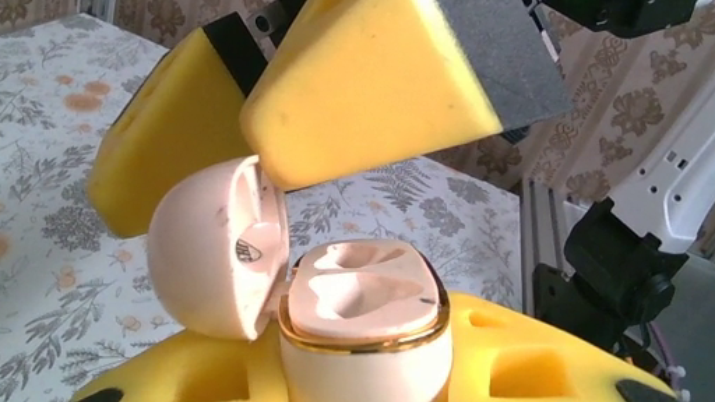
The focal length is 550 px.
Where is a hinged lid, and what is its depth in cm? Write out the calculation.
Location: (218, 233)
Endpoints: (218, 165), (218, 337)
Span in pixels = 337 - 165 = 172 px
Physical span: about 2.2 cm
Distance from the camera = focal length * physical span / span in pixels = 550 * 2.2 / 172 = 7.0 cm
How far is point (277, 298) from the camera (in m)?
0.073
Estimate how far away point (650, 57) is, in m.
0.708
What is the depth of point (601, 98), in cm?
74.3
